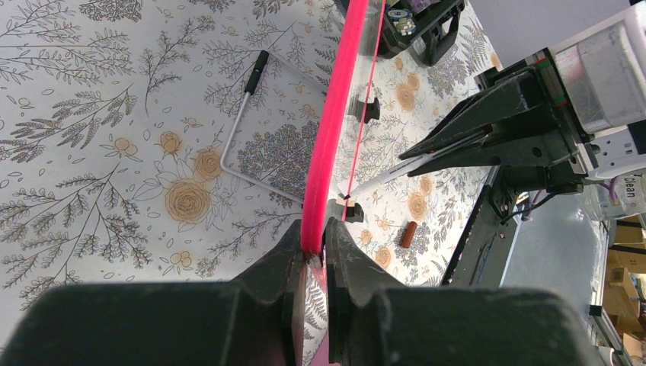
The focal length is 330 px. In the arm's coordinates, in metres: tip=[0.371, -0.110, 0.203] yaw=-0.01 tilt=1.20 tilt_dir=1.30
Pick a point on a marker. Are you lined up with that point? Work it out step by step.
Marker: at (414, 163)
Where the gripper would land if it went straight down: (205, 248)
Offset right in the image ≈ 0.127 m
Offset up in the image ≈ 0.068 m
Image right, in the arm's axes = (cos(yaw), sin(yaw)) = (cos(-0.01), sin(-0.01)) = (1.000, -0.010)
Image up, in the arm's axes = (-sin(yaw), cos(yaw)) = (0.010, 1.000)
Move = offset right × image right + offset up × image up = 0.127 × (1.000, -0.010) + 0.068 × (0.010, 1.000) = (0.128, 0.067) m
Goal = tip + move = (0.371, -0.110) + (0.128, 0.067) = (0.499, -0.043) m
Length of the move = √(0.128² + 0.067²) = 0.144 m
Lined up (within 0.02 m)? 0.144 ≥ 0.02, so no
